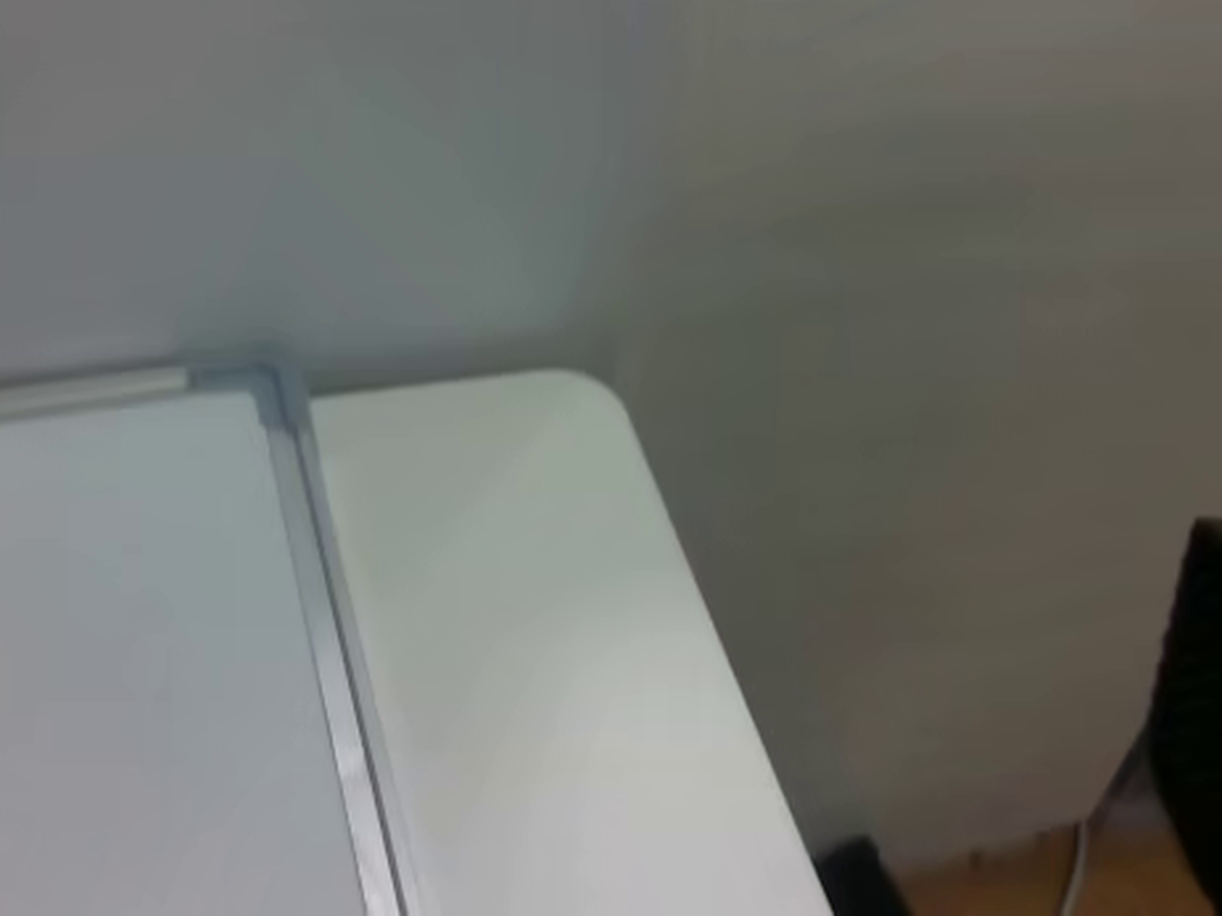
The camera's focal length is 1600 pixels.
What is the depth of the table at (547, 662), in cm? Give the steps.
Actual size ≈ 13.1 cm
Edges: (378, 703), (712, 623)
Size in the image = √((712 - 378)² + (703 - 623)²) = 343 px
Distance = focal length · actual size / size in the image = 1600 · 13.1 / 343 = 61.1 cm
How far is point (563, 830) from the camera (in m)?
0.540
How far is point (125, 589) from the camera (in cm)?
60.9
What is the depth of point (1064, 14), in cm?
68.0
